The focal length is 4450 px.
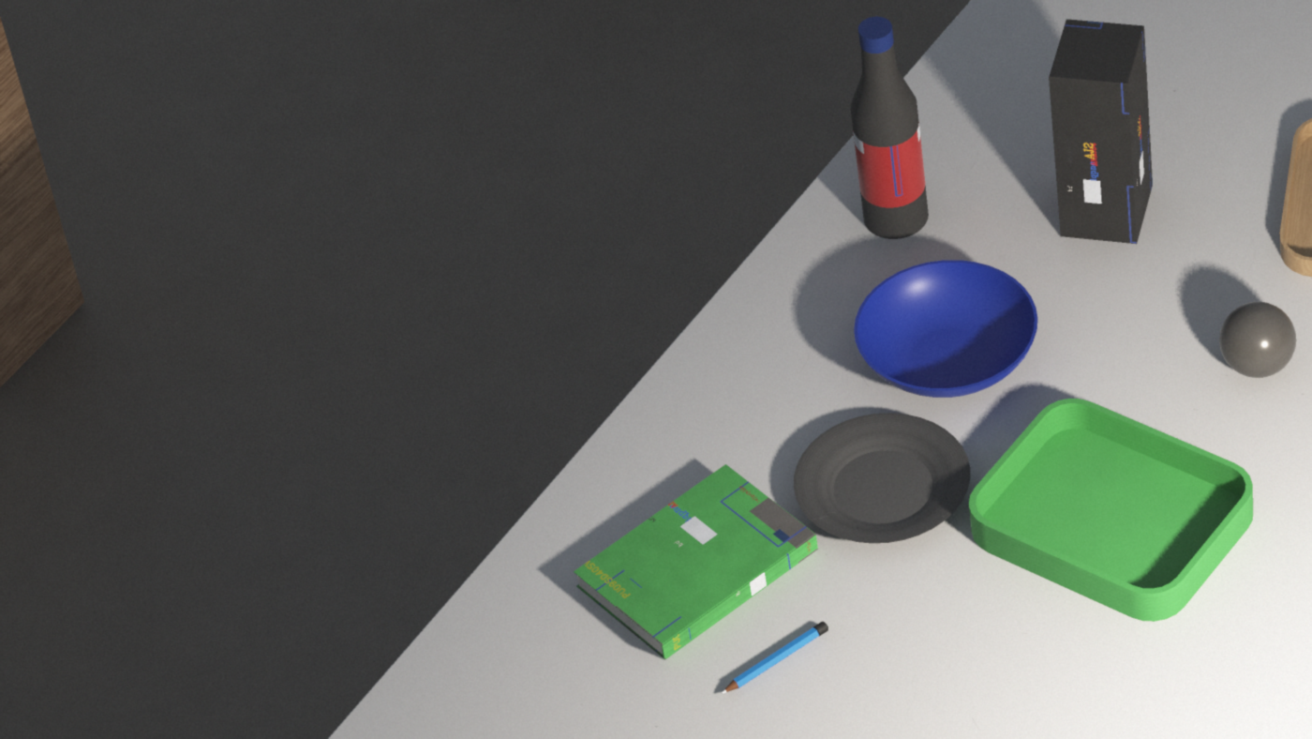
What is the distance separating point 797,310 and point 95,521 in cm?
133.5

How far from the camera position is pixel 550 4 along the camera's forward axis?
5.621m

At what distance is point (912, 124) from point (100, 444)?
150.7cm

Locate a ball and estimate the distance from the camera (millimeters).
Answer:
(1258, 339), 3843 millimeters

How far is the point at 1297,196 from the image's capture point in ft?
13.248

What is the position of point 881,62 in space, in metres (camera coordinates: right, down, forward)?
(0.199, -0.272, 3.932)

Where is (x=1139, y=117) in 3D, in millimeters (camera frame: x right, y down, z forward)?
(431, -224, 3961)

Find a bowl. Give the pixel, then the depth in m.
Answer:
(946, 327), 3.973 m

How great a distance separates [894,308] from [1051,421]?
8.00 inches

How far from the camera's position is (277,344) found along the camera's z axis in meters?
5.250

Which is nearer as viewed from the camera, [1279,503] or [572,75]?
[1279,503]

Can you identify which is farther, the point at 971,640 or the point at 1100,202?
the point at 1100,202

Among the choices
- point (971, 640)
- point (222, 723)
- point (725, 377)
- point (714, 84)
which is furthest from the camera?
point (714, 84)

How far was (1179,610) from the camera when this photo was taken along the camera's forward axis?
3713 millimetres

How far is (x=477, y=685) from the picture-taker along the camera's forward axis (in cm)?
375.0

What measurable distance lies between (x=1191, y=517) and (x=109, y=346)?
186.9 cm

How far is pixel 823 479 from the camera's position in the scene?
385.5 centimetres

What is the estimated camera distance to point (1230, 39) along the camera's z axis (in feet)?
13.780

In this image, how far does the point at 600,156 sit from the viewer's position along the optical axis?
5412mm
